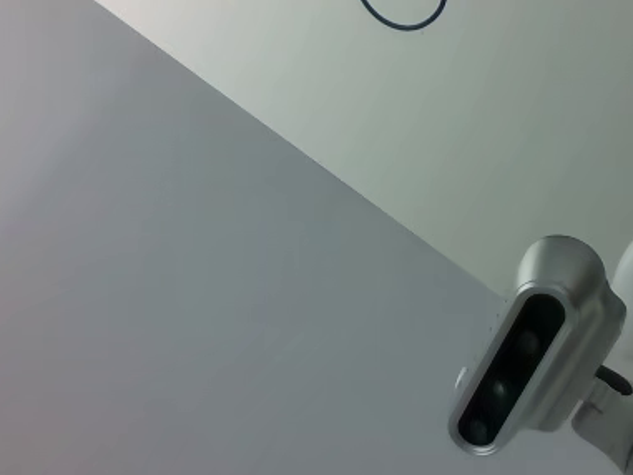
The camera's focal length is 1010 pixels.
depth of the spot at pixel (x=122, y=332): 86.4 cm
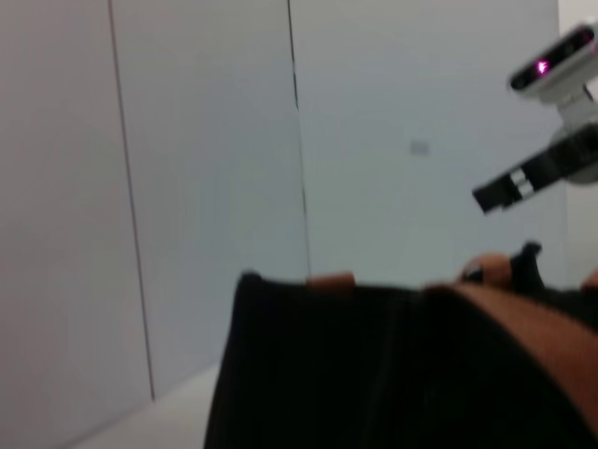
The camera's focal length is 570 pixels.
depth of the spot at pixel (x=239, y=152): 80.8 cm
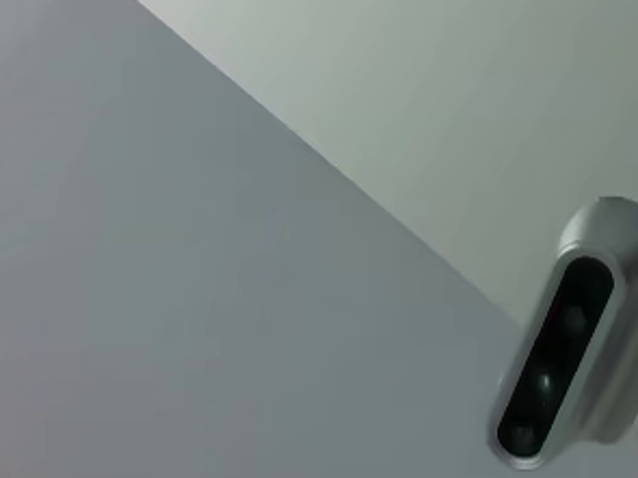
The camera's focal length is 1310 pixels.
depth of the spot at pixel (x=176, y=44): 86.0 cm
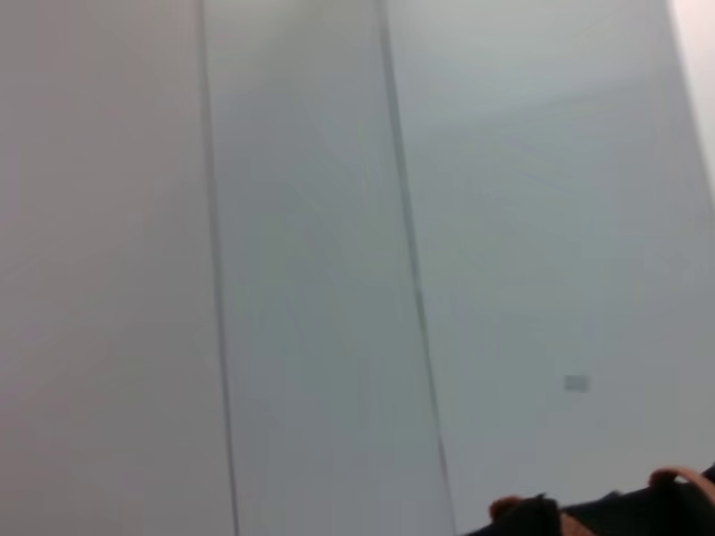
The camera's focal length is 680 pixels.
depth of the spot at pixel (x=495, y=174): 100.9 cm
